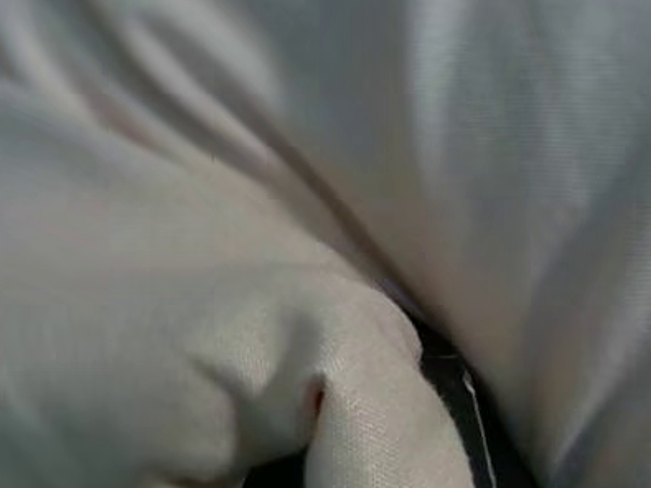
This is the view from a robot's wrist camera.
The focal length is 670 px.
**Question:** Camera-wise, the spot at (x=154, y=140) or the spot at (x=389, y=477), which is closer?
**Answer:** The spot at (x=389, y=477)

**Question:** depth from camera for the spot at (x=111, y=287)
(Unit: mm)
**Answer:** 87 millimeters

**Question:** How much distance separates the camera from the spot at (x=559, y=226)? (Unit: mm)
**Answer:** 70 millimeters

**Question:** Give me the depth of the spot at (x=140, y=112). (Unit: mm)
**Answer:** 107 millimeters

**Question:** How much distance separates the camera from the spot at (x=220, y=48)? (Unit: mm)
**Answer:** 100 millimeters

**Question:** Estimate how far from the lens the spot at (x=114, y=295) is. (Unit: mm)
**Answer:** 85 millimeters

